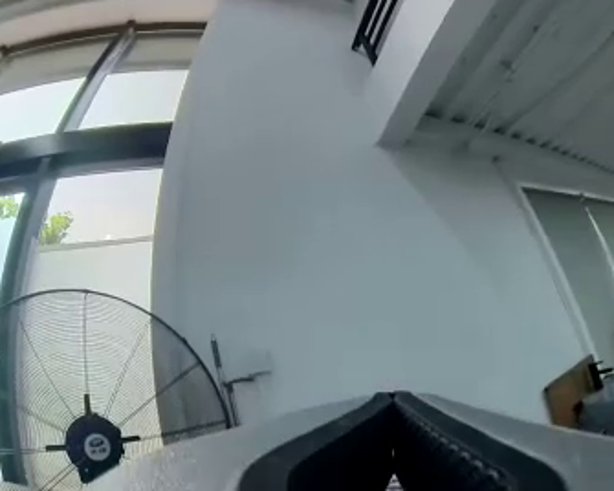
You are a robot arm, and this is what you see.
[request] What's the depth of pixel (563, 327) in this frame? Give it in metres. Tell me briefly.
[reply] Around 1.21 m.
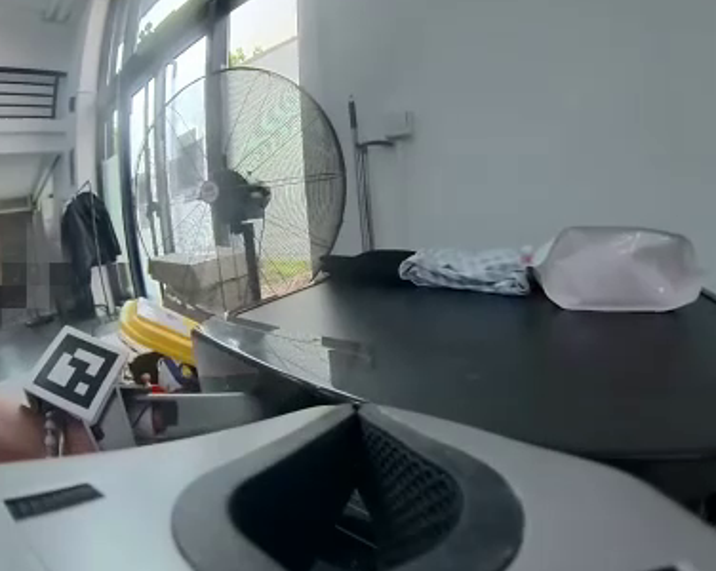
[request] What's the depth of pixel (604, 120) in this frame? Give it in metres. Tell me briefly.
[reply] Around 0.56 m.
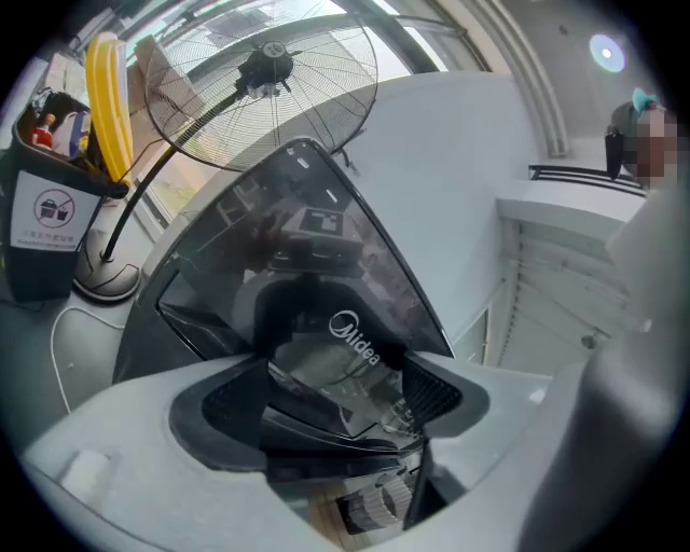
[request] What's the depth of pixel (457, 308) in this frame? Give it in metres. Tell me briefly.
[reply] Around 1.40 m.
